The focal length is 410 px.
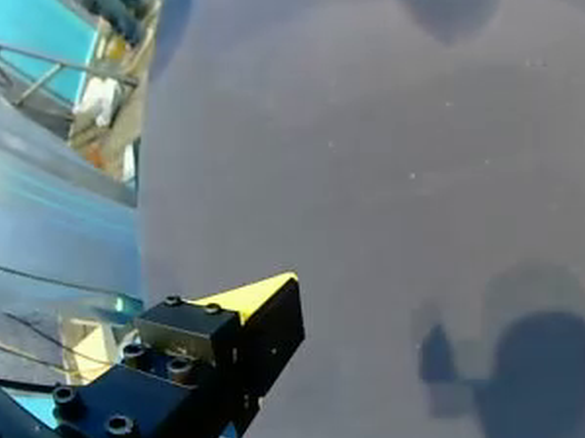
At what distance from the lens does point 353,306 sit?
11.93 inches

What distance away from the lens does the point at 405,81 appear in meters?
0.312

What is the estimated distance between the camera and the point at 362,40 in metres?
0.344

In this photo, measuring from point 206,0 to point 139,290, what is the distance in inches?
22.75

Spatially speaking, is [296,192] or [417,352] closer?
[417,352]

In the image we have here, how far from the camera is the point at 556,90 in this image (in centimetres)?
24.4

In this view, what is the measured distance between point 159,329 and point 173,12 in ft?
1.819

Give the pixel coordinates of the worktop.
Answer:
[443, 43]

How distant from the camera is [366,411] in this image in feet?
0.934

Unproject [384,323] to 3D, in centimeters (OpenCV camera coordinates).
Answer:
(6.2, 7.6, 28.8)

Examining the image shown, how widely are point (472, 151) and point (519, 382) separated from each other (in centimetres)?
17.0

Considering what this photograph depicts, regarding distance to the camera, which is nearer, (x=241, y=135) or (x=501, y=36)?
(x=501, y=36)

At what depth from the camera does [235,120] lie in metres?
0.403

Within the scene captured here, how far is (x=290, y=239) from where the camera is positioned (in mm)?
342

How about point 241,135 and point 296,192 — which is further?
point 241,135

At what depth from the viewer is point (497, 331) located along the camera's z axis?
245 millimetres

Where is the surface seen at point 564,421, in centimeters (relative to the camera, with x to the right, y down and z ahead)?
(16.0, 14.8, 21.0)

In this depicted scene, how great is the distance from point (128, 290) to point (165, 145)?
0.462 meters
